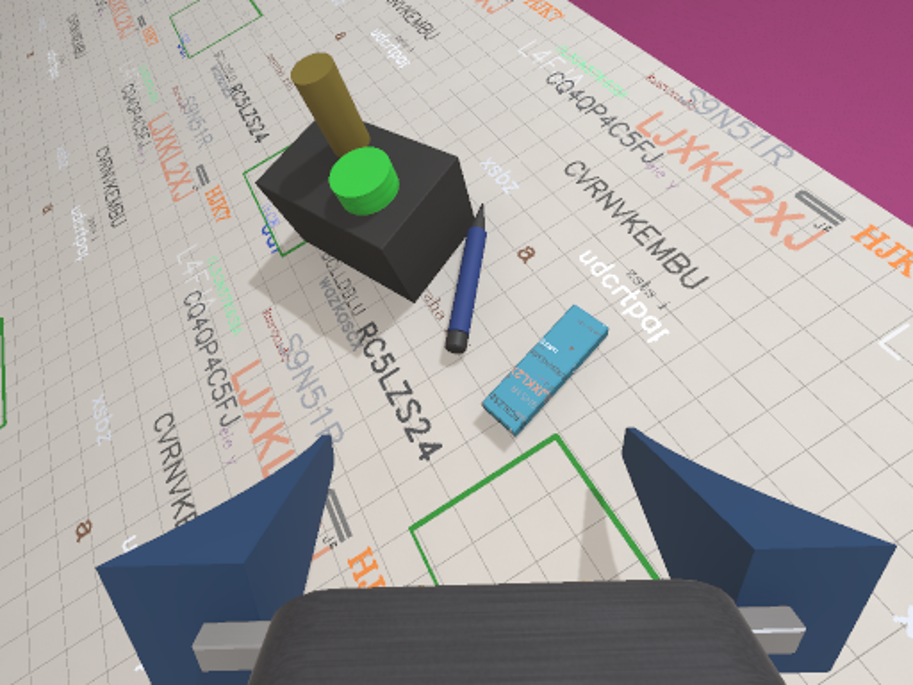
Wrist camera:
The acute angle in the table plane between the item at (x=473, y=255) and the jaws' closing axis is 78°.
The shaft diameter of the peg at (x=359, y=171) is 3.0 centimeters.
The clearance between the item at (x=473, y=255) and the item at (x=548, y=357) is 2.6 centimeters.
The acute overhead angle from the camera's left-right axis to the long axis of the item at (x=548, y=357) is 45°.
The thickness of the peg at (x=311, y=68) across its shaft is 2.0 centimeters.
